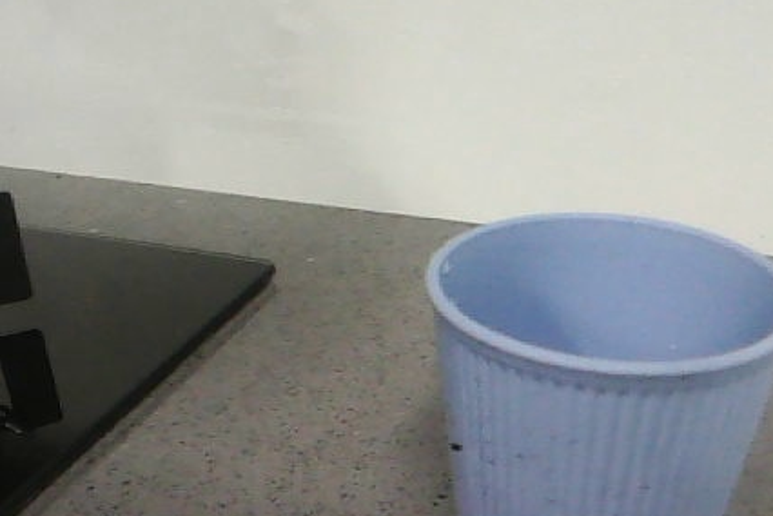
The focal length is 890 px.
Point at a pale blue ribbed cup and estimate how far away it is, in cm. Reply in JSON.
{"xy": [612, 346], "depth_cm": 25.0}
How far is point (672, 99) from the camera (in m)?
0.467
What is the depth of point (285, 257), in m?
0.485
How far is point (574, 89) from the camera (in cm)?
47.8
